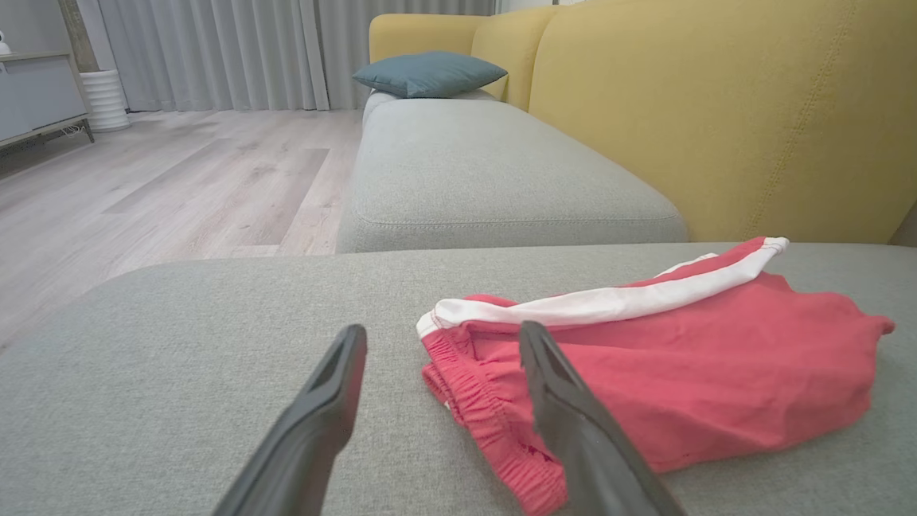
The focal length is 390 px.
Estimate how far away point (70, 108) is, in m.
2.102
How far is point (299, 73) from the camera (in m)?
3.137
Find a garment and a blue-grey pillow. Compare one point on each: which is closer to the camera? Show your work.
Garment: at (725, 361), depth ~ 20.2 cm
Blue-grey pillow: at (435, 74), depth ~ 146.3 cm
Compare the depths: 20.2 < 146.3
Answer: garment
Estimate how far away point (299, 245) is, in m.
1.205
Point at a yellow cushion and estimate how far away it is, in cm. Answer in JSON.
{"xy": [506, 40], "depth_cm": 164.9}
